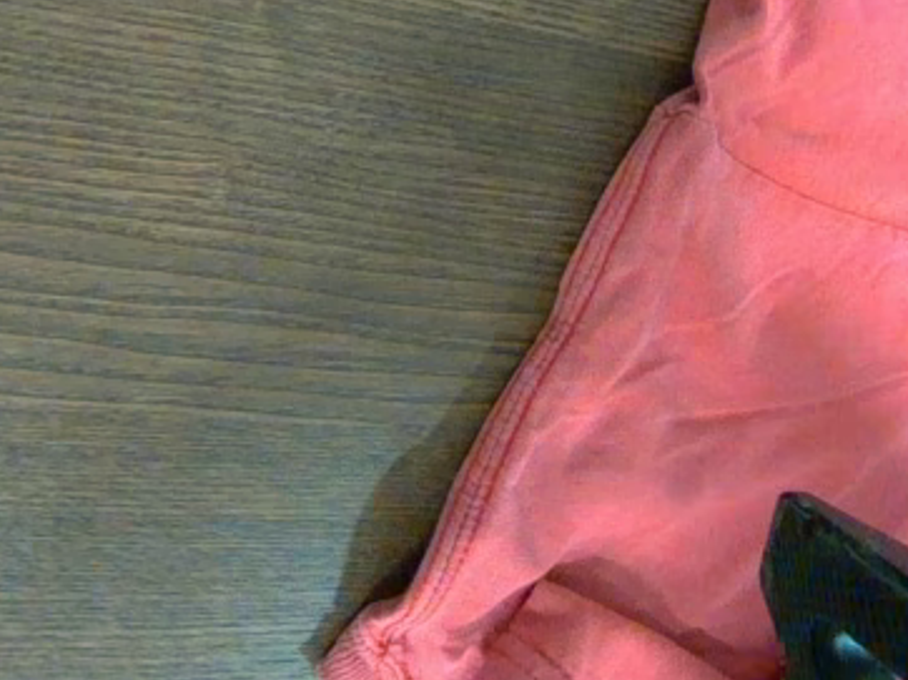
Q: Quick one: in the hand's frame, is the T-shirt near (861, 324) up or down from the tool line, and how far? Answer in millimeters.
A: 56 down
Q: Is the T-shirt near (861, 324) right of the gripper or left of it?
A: right
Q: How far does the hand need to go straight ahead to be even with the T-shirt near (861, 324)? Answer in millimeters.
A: 141
